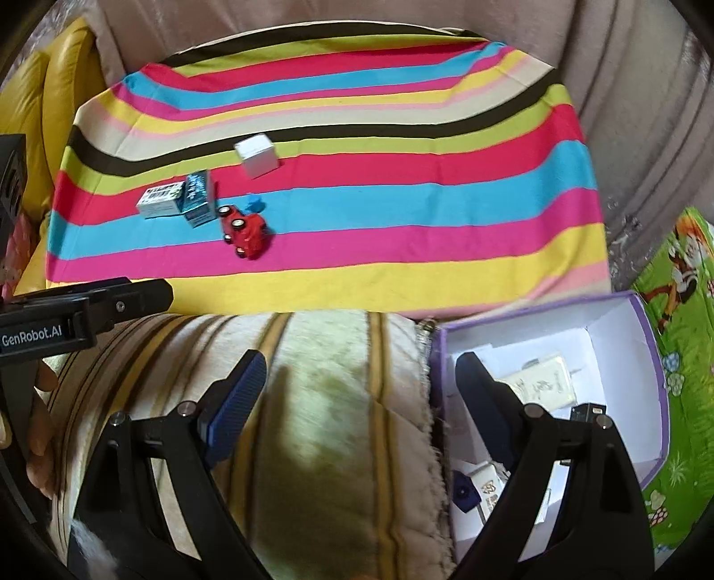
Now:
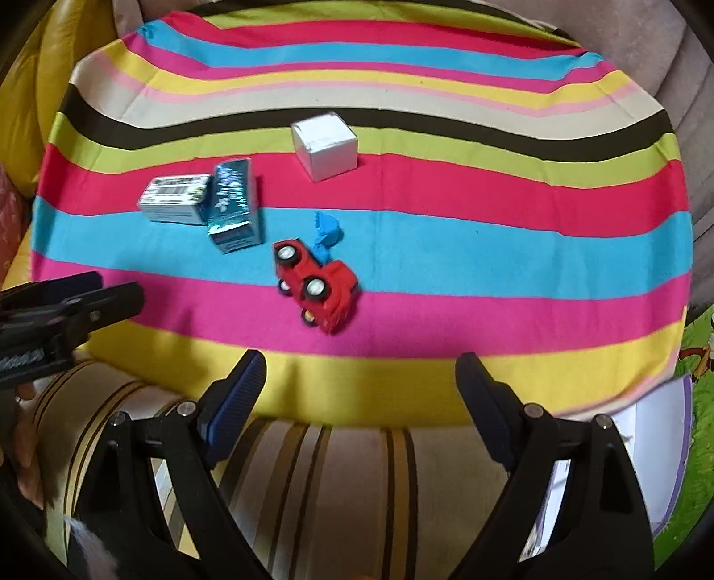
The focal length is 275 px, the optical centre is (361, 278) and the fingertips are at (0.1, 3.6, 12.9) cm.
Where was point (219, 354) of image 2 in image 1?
[185, 283]
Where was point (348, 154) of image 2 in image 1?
[270, 157]
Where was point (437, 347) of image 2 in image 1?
[324, 260]
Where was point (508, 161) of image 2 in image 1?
[399, 144]
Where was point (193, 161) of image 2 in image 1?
[172, 178]
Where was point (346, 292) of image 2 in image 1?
[257, 227]
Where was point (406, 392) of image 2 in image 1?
[300, 289]
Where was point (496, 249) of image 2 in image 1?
[375, 200]
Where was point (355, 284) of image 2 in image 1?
[264, 223]
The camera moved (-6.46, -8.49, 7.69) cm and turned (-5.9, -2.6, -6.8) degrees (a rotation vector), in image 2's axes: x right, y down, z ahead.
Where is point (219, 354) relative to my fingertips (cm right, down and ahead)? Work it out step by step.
Match in image 1: (185, 283)
Lens distortion: too large to triangulate
Estimated depth ≈ 15.2 cm
Right of the camera ≈ -9.0 cm
Down from the camera ≈ 4.8 cm
Offset = (right, down, depth) - fingertips = (-9.0, 4.8, 15.2) - (0.1, 3.6, 12.9) = (-9.1, 1.2, 2.3) cm
Between the fingers? no
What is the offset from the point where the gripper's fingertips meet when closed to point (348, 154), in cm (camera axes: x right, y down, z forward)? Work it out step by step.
Match in image 1: (270, 157)
Lens distortion: too large to triangulate
Estimated depth ≈ 19.9 cm
Right of the camera ≈ -1.0 cm
Down from the camera ≈ -9.7 cm
Offset = (right, down, depth) - fingertips = (-1.0, -9.7, 19.9) - (0.1, 3.6, 12.9) = (-1.1, -13.3, 7.0) cm
Between the fingers? no
